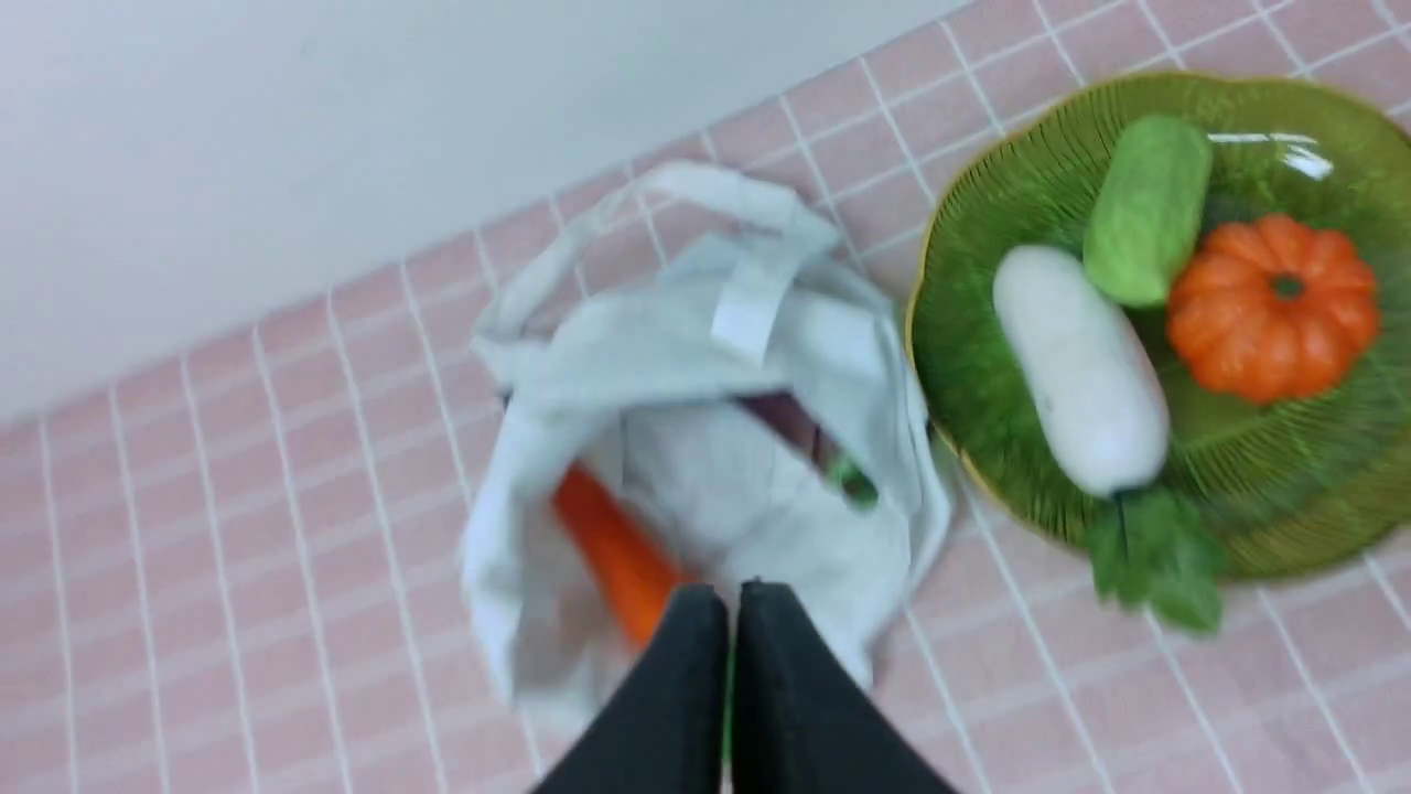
I'm curious how wide the cucumber @ [1143, 224] is.
Approximately 4.3 cm.

Looking at this photo, what's the depth of the carrot @ [639, 577]?
Approximately 42.8 cm.

